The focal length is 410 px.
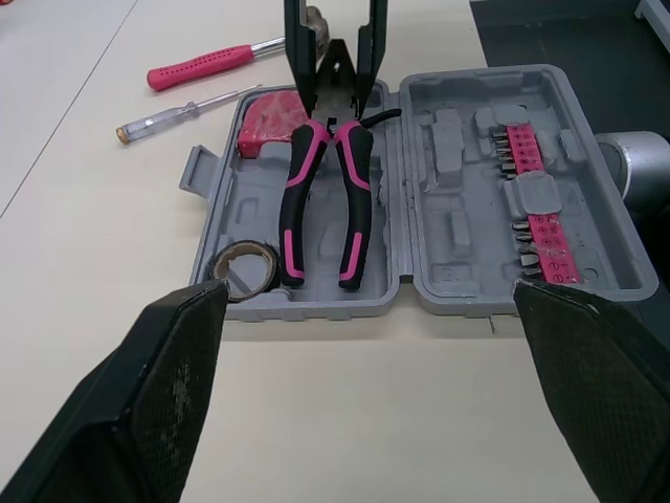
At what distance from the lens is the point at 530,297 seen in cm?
9.5

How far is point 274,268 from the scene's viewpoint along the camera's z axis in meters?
0.240

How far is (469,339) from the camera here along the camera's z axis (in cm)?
21.8

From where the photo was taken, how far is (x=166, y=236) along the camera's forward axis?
0.944 feet

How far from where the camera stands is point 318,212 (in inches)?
10.69

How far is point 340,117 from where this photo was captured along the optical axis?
24.5cm

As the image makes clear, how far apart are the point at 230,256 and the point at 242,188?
0.201 feet

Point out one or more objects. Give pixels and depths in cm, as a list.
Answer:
- red tape measure (270, 116): 30.7 cm

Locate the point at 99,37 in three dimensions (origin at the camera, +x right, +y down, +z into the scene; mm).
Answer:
(-274, -245, 462)

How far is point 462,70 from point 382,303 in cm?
20.4

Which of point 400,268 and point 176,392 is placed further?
point 400,268

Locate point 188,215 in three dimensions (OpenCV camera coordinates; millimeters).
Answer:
(-109, -26, 296)

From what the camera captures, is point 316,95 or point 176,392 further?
point 316,95

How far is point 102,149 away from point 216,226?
6.82 inches

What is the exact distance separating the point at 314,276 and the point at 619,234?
0.168 meters

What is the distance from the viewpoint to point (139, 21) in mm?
471

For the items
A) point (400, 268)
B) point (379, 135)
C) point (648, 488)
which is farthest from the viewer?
point (379, 135)

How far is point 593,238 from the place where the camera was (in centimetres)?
23.3
